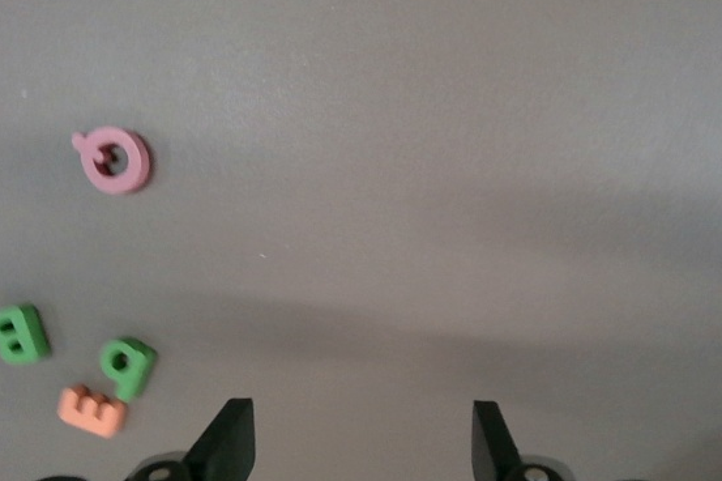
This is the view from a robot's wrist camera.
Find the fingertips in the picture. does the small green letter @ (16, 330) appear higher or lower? higher
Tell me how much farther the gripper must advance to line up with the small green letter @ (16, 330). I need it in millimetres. 110 mm
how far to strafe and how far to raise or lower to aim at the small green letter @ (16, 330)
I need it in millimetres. left: 196 mm / up: 7 mm
